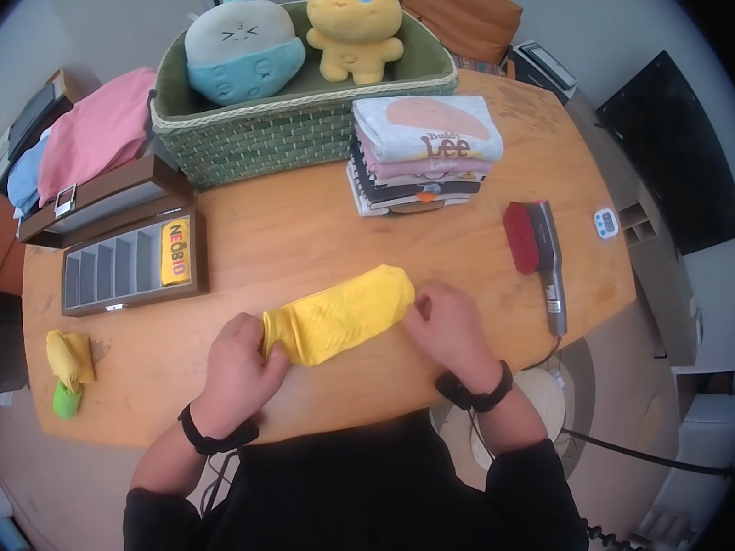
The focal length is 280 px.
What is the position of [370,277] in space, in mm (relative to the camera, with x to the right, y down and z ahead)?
(5, 2, 385)

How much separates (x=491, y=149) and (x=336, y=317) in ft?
0.987

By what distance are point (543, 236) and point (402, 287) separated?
25.7 centimetres

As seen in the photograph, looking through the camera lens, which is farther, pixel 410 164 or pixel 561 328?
pixel 561 328

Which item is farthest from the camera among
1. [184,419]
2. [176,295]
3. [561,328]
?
[561,328]

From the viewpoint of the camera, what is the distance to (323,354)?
361 millimetres

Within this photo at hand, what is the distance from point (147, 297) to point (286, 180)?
276mm

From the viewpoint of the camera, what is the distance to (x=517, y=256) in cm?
44.4

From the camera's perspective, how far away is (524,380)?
1.131 metres

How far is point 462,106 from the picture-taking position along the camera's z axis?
0.307 meters

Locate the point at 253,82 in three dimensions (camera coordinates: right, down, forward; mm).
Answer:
(-187, -333, 368)

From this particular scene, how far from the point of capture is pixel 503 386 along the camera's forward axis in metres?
0.308

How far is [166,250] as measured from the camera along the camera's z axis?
319mm

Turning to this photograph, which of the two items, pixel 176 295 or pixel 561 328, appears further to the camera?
pixel 561 328

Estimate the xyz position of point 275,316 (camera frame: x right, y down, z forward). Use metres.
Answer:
(-0.111, 0.049, 0.324)

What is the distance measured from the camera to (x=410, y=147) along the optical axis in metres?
0.268

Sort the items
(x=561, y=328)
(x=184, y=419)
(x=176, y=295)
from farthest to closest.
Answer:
1. (x=561, y=328)
2. (x=176, y=295)
3. (x=184, y=419)

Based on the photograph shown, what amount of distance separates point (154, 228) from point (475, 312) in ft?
1.517

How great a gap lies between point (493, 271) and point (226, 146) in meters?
0.446

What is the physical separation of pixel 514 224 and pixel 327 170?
0.326m

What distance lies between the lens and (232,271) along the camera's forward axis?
0.373 metres

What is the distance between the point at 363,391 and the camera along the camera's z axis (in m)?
0.367
